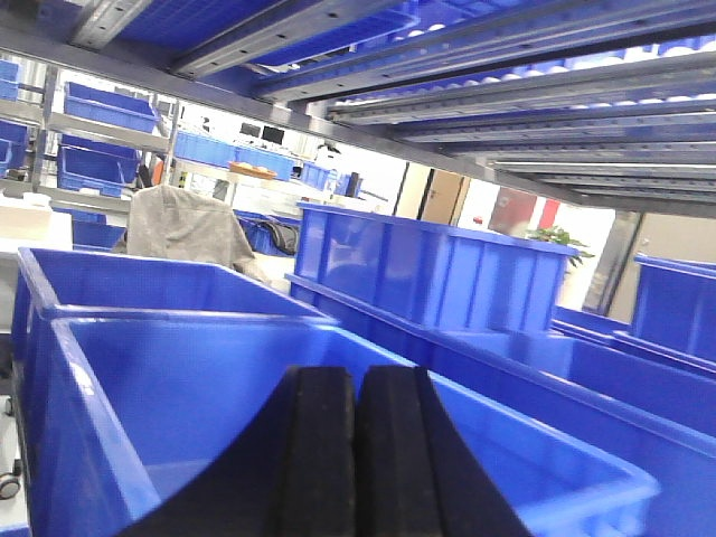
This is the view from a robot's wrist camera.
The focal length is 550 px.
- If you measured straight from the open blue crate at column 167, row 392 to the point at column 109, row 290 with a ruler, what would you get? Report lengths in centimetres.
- 40.3 centimetres
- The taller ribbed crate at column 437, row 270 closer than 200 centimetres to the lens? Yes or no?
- yes
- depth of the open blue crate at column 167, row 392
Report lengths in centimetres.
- 57.5 centimetres
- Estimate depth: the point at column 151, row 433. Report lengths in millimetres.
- 573 millimetres
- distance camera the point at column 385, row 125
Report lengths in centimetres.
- 114.0 centimetres
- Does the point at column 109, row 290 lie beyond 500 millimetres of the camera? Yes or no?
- yes
